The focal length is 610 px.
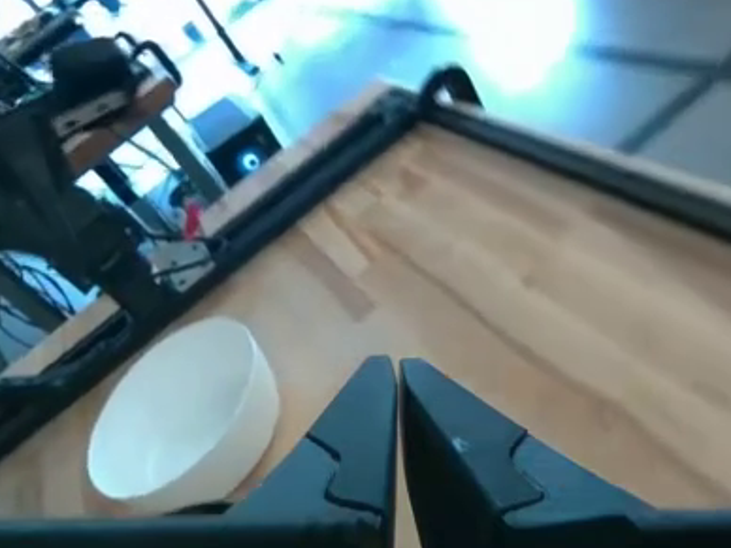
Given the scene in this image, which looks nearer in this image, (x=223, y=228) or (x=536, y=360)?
(x=536, y=360)

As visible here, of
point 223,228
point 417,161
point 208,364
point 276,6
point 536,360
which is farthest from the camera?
point 276,6

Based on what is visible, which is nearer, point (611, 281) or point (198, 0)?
point (611, 281)

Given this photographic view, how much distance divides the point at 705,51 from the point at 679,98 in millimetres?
235

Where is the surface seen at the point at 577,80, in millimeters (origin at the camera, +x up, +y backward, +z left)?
(696, -2223, -760)

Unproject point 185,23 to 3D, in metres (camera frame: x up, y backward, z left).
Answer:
(1.728, -4.210, 1.243)

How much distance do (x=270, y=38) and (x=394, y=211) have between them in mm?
4338

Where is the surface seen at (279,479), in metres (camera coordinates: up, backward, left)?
(-0.021, -0.064, 0.009)

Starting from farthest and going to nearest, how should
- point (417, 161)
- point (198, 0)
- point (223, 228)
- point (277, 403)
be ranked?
point (198, 0) > point (223, 228) > point (417, 161) > point (277, 403)

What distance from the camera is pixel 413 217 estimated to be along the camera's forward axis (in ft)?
1.909

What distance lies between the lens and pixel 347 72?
3.430m

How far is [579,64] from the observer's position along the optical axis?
7.507 feet

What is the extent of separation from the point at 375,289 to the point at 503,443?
0.460 m

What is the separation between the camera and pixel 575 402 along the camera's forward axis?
367mm

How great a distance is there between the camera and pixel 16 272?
5.302 feet

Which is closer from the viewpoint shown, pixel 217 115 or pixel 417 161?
pixel 417 161

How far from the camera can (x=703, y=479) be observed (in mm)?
303

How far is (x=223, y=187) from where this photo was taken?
6.261 feet

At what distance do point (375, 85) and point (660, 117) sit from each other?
137.9 cm

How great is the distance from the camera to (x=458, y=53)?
286.8 cm

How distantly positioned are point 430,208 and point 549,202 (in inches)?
4.58

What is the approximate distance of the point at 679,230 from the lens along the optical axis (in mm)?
417

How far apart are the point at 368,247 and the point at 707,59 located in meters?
1.839
